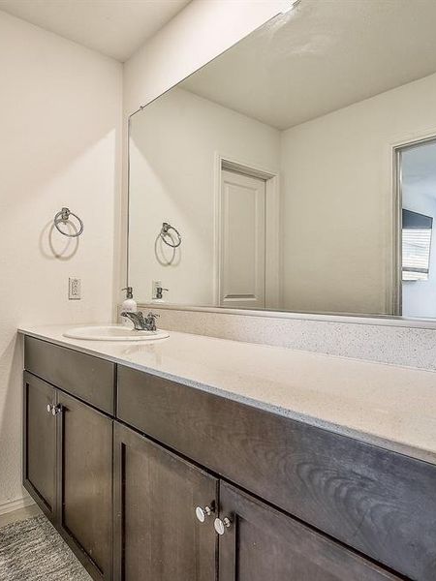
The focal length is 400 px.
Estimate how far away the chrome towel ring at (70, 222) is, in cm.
204.1
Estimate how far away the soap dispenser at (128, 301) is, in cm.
194.2
